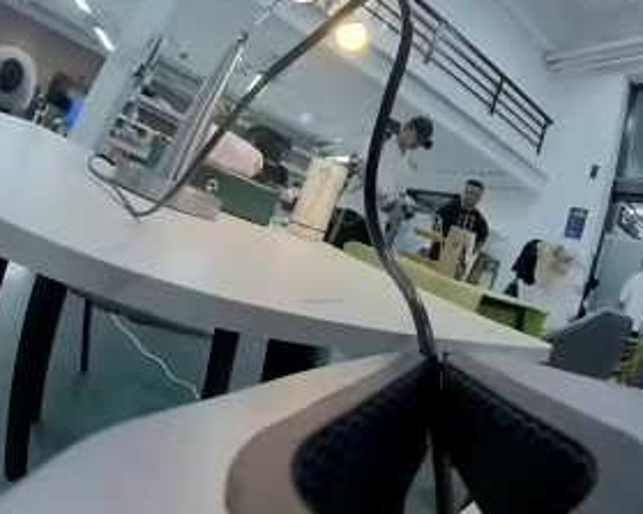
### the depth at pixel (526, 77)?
Around 4244 mm.

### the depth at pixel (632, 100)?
Around 3458 mm.

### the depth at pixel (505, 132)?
Around 3923 mm.

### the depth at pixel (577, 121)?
Around 4066 mm.

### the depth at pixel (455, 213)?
Around 2965 mm.

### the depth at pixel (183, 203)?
Around 418 mm.

